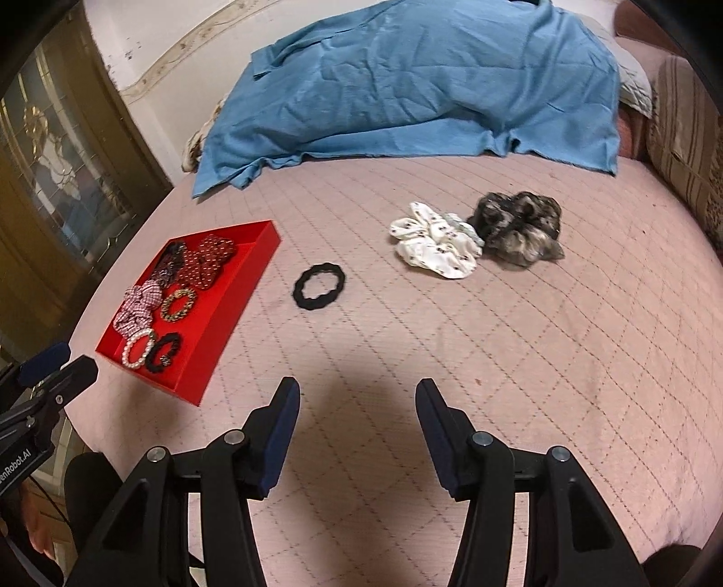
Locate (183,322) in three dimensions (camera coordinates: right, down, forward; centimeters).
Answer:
(-21.5, 1.2, 29.7)

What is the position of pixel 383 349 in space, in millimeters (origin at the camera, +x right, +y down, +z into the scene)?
(22, 30, 222)

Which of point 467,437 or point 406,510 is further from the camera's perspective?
point 406,510

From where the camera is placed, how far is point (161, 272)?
0.336 m

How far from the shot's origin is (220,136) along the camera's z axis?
0.540m

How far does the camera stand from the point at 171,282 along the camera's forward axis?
0.353m

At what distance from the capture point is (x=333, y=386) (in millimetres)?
211

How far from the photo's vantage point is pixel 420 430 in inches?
6.83

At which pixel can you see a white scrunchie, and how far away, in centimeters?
(436, 241), 25.6 centimeters

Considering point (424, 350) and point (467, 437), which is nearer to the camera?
point (467, 437)

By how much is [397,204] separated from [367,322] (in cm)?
18.1

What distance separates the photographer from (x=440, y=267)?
24.3cm

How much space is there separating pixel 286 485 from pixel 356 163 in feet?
1.600

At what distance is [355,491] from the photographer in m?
0.156

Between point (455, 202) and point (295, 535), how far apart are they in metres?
0.378

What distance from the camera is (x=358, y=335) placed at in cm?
23.6

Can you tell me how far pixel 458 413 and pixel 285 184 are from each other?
502 millimetres

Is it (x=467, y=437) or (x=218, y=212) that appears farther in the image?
(x=218, y=212)

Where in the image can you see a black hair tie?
(318, 285)
